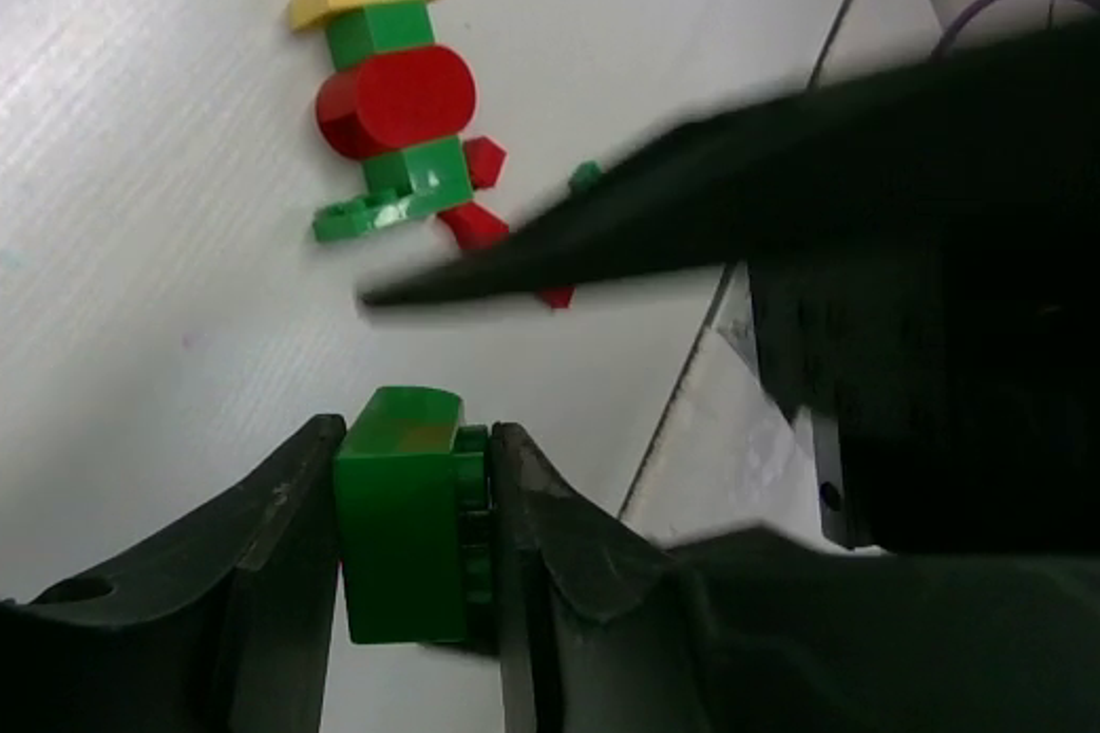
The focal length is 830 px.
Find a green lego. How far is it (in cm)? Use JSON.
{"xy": [372, 28], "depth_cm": 32.3}
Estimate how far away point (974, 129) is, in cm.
8.8
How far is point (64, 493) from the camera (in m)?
0.287
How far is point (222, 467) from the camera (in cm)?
32.3
